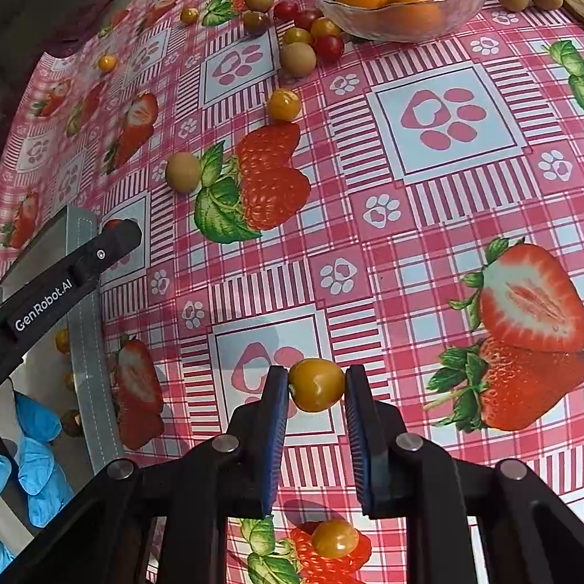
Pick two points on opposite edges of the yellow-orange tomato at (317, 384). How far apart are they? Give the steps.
Actual size ≈ 1.9 cm
Edges: (312, 357), (323, 410)
Size in pixels = sqrt((323 - 312)^2 + (410 - 357)^2) = 54 px
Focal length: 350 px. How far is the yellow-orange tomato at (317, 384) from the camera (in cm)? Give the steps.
Depth = focal length * actual size / size in pixels = 350 * 1.9 / 54 = 12.3 cm
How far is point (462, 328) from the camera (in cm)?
15.0
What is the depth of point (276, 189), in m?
0.201
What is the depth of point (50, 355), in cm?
27.7
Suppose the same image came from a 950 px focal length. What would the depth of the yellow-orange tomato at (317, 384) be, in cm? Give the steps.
Depth = focal length * actual size / size in pixels = 950 * 1.9 / 54 = 33.4 cm
